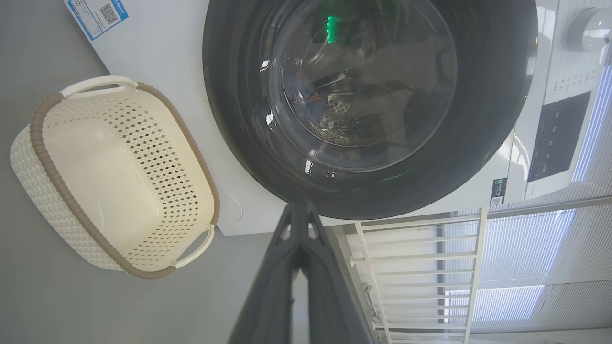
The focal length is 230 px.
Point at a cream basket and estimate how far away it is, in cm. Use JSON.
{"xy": [114, 177], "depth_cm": 42.8}
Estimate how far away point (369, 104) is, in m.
0.40
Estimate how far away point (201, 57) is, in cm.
38.4
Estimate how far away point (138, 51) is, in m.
0.40
